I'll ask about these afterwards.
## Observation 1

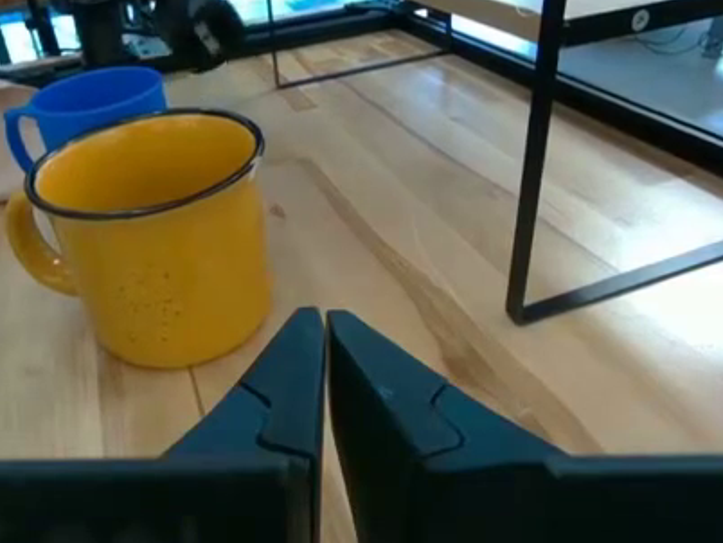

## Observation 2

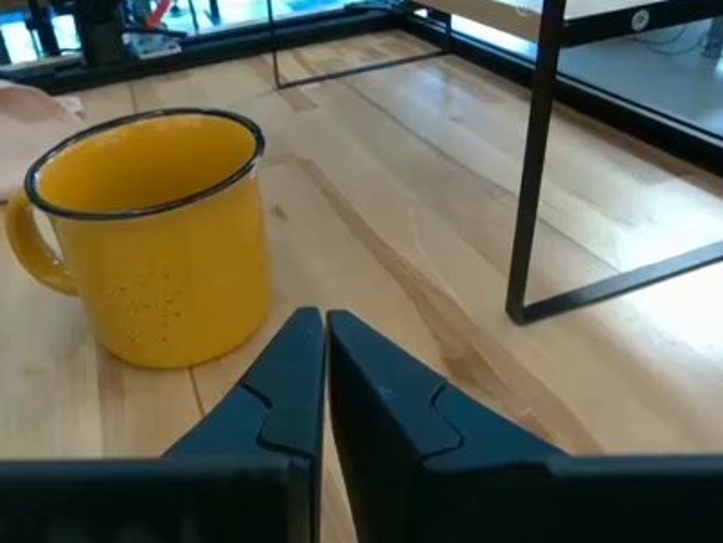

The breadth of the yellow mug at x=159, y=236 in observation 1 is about 9.9cm.
